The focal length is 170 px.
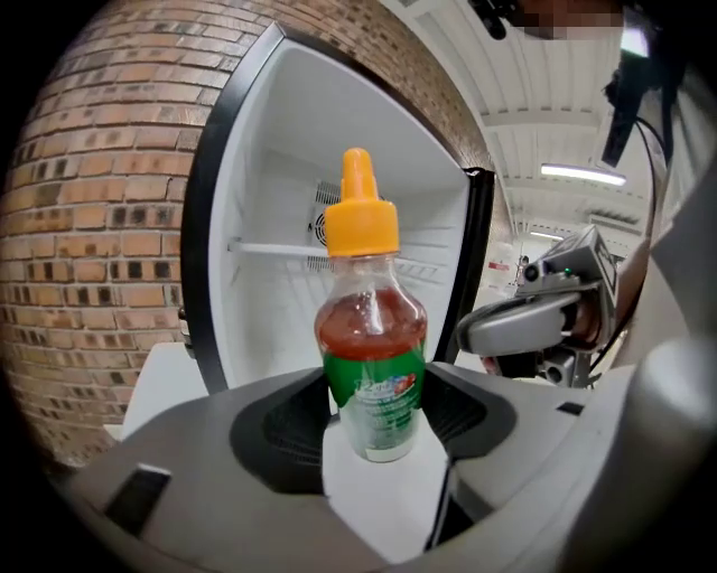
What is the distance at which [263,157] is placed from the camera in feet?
0.74

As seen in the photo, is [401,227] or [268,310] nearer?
[268,310]

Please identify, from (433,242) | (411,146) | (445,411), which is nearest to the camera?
(445,411)

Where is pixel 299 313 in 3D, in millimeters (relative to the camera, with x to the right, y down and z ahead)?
(-156, 72, 352)

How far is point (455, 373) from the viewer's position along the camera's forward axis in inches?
3.14

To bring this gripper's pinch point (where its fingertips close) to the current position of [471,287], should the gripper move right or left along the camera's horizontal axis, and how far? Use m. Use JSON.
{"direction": "right", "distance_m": 0.202}

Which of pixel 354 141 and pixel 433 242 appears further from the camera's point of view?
pixel 433 242

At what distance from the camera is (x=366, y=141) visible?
0.735ft

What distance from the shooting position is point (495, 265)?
1.31m

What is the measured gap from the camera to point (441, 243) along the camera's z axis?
0.35m

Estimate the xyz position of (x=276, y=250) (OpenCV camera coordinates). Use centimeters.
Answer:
(-9.3, -3.1, 15.2)

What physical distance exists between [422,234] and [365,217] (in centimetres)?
34.9

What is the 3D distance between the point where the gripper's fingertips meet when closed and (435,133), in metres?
0.30

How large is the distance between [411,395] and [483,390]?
0.126 feet

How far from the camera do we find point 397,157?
26.0cm

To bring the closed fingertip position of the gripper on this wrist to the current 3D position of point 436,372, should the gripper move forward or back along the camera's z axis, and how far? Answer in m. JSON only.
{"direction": "back", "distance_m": 0.025}

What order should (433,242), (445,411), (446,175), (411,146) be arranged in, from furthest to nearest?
(433,242) → (446,175) → (411,146) → (445,411)

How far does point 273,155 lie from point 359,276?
0.32 m

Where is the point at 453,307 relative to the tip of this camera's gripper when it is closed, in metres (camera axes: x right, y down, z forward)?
(0.171, 0.002, 0.231)

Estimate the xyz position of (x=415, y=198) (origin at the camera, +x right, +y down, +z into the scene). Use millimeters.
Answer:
(113, -211, 395)

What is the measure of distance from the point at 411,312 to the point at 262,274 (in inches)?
12.07

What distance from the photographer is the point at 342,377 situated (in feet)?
0.26

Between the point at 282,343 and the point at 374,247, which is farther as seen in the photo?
the point at 282,343

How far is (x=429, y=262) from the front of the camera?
372 millimetres

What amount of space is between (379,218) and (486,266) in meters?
1.69

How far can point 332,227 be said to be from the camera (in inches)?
3.07

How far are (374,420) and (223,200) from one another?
0.17 meters
